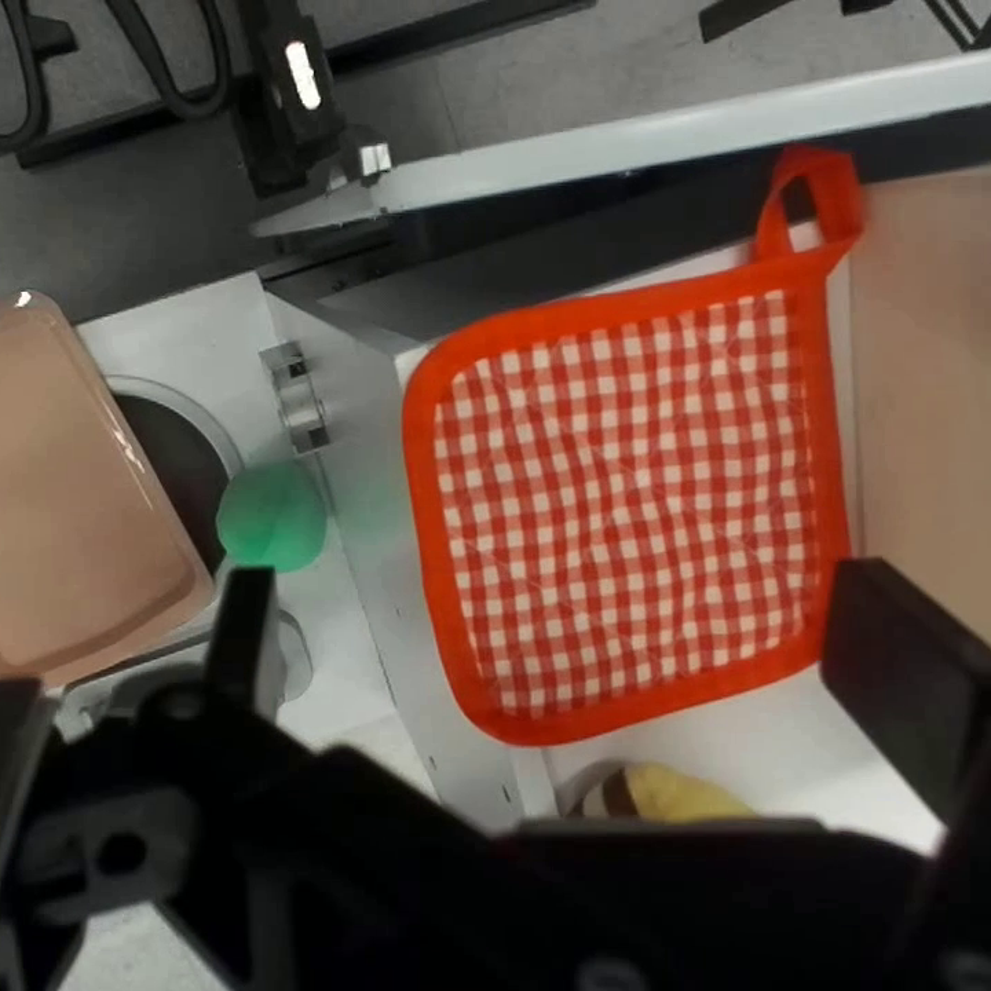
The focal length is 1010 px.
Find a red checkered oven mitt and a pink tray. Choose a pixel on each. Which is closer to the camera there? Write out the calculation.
Red checkered oven mitt: pixel (622, 503), depth: about 24.6 cm
Pink tray: pixel (19, 482), depth: about 59.0 cm
Comparison: 24.6 < 59.0
Answer: red checkered oven mitt
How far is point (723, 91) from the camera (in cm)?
106.3
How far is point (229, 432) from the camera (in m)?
0.606
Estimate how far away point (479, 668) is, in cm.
24.7
